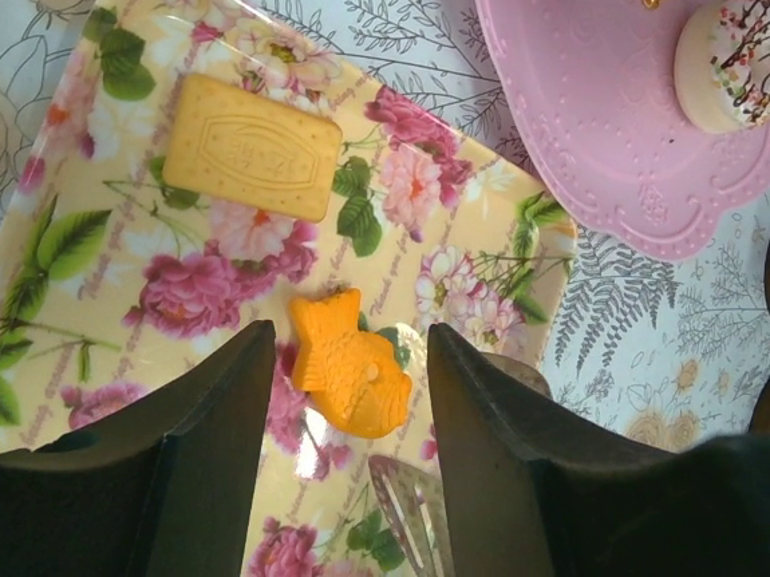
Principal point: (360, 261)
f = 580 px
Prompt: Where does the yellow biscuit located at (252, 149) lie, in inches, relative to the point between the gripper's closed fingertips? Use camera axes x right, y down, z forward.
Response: -1.3, -2.2, 1.4

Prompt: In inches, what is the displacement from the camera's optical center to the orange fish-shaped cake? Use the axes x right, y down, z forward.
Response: -0.1, 1.7, 8.0

